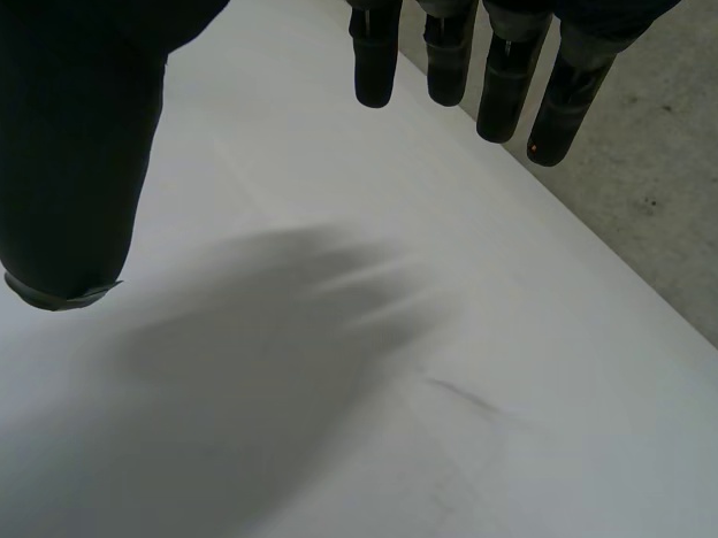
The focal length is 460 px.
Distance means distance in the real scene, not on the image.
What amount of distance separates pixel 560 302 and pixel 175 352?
1.036 feet

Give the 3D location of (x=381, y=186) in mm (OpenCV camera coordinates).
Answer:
(16, -60, 330)

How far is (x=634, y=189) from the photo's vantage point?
0.60 meters

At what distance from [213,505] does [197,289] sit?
0.256 ft

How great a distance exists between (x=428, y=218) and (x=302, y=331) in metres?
0.18

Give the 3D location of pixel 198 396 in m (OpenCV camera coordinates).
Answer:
(-0.052, 0.042, 0.148)

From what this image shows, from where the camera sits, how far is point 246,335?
0.570 ft

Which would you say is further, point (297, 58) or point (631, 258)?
point (631, 258)

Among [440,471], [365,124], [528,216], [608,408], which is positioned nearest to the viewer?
[440,471]

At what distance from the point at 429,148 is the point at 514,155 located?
11.07 inches

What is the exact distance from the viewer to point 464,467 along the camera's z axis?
19.0cm

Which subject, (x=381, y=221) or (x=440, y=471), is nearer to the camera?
(x=440, y=471)

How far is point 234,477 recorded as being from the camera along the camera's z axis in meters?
0.14

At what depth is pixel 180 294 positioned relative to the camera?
16.8cm

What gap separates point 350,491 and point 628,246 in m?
0.60

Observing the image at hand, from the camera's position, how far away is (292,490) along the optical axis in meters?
0.14

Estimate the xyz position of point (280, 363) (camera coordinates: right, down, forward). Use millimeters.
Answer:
(-30, 36, 174)

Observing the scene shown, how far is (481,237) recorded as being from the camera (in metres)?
0.37

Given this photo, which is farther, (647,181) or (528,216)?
(647,181)

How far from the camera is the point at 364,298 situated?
23.1 cm

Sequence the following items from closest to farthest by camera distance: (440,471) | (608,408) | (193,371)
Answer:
(193,371), (440,471), (608,408)

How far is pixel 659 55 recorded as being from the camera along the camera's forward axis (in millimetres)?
558

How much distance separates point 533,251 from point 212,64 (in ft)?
1.03
